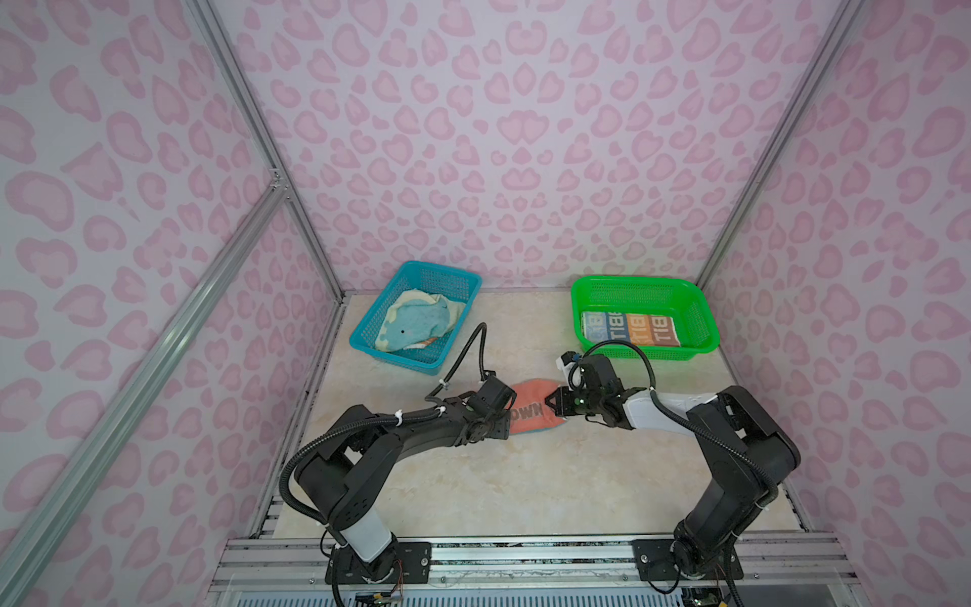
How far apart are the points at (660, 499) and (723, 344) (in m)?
0.555
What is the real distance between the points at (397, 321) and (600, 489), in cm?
69.0
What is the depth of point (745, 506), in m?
0.479
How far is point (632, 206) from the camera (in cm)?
103.9
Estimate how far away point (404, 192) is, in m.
1.005
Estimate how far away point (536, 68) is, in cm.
79.9
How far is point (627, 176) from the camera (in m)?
0.977
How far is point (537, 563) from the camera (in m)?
0.759
